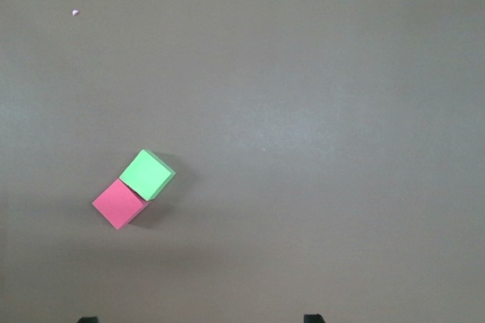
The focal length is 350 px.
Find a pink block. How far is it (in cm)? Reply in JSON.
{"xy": [118, 203], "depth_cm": 55.0}
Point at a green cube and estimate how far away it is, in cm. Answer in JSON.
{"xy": [148, 174], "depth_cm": 54.5}
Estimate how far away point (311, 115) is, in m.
0.595
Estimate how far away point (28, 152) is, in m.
0.605
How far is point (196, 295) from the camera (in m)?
0.628
